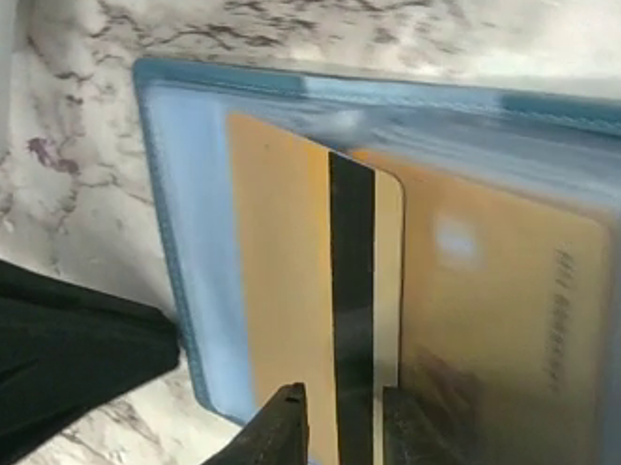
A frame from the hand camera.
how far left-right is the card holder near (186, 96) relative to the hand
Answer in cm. Just about 3.8 cm left.
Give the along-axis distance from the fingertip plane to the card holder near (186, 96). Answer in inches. Approx. 2.7 in.
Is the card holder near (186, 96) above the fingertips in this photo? Yes.
